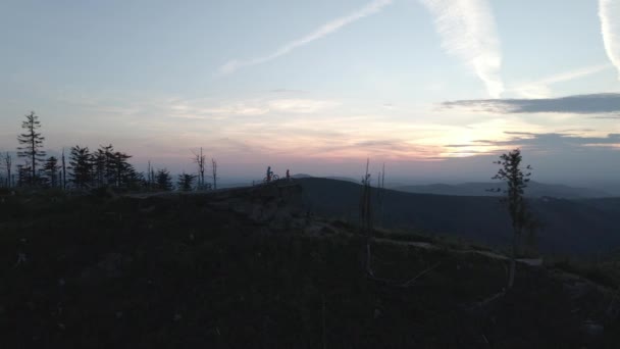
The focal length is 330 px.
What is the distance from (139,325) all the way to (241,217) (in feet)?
20.4

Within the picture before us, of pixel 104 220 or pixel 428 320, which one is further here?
pixel 104 220

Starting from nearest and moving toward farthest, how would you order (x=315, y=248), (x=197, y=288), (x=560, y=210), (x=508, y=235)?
(x=197, y=288)
(x=315, y=248)
(x=508, y=235)
(x=560, y=210)

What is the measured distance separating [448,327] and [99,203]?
1524 centimetres

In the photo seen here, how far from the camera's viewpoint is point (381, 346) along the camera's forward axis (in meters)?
8.53

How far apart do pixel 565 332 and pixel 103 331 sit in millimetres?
12625

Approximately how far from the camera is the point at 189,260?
1107 centimetres

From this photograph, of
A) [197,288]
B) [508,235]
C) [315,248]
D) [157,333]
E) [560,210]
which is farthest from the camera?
[560,210]

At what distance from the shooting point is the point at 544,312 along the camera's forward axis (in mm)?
10070

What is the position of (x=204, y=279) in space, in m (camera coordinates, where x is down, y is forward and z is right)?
(3.36, 10.51, -3.40)

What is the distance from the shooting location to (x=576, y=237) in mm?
64875

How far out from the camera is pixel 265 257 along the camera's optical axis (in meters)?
11.8

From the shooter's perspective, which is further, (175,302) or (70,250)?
(70,250)

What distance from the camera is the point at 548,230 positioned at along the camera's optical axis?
68000 mm

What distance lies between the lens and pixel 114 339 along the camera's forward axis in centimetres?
815

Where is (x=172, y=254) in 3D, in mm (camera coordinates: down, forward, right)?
(2795, 11406, -4789)

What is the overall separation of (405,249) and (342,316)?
518cm

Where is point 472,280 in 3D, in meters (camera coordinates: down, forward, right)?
(3.74, 11.57, 5.76)

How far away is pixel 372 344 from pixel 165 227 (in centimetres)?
890

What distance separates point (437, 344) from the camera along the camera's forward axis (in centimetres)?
873

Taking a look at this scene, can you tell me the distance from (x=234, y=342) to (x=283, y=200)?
314 inches

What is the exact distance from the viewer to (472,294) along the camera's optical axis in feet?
35.4

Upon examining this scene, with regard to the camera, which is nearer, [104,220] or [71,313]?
[71,313]
